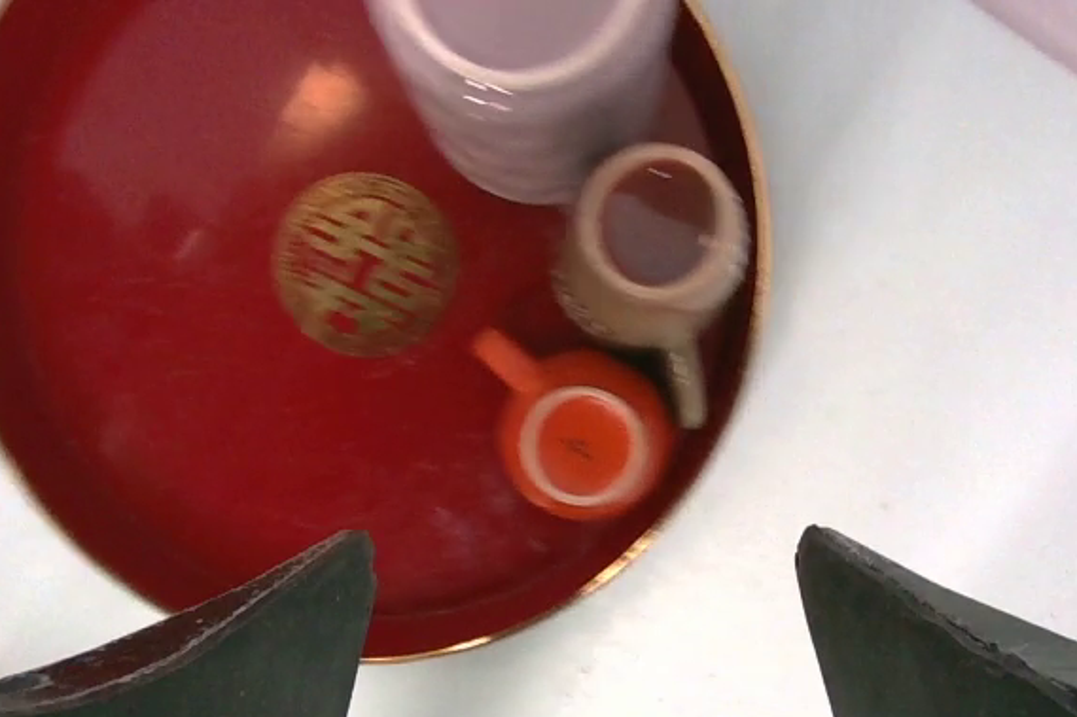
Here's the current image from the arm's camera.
> 3 centimetres wide hole, the small orange mug at pixel (578, 445) pass or not
Yes or no?
No.
> How far from the red tray at pixel (146, 377) is the lavender mug at pixel (525, 95)?
19.5 centimetres.
> How distant is the small orange mug at pixel (578, 445) from the beige mug at pixel (648, 237)?
6.8 centimetres.
